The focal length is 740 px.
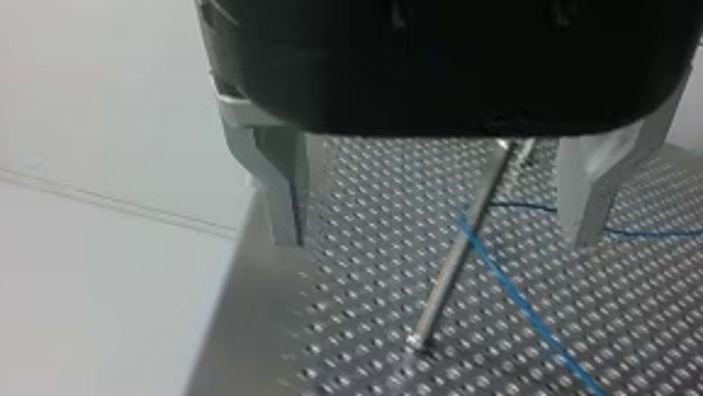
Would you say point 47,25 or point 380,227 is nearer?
point 380,227

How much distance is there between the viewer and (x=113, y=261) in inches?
57.67

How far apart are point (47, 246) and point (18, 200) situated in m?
0.149

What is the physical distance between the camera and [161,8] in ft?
4.394

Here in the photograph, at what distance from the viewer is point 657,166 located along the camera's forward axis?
0.842m

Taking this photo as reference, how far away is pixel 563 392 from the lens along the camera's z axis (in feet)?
1.569

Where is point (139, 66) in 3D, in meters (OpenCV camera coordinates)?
(-0.397, -0.247, 1.405)

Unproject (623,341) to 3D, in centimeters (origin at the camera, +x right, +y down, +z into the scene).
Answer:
(20.3, 10.7, 54.5)

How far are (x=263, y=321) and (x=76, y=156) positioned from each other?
3.899ft

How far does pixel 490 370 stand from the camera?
0.478 metres

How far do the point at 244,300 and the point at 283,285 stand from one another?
0.105 ft

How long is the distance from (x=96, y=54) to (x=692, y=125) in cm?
112.4

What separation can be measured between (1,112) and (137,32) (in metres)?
0.344

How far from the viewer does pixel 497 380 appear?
1.547ft

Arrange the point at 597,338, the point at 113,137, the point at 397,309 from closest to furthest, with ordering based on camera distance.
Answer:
the point at 397,309
the point at 597,338
the point at 113,137

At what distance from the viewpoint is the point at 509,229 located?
634mm

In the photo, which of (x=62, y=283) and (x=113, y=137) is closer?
(x=62, y=283)

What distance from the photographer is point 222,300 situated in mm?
465

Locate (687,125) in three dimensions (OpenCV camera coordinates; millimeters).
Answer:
(631, -137, 1370)

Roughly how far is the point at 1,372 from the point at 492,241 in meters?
0.913

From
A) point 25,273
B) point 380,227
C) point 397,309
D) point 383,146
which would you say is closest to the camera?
point 397,309

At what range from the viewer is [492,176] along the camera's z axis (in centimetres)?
40.7

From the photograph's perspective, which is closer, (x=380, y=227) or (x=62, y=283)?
(x=380, y=227)
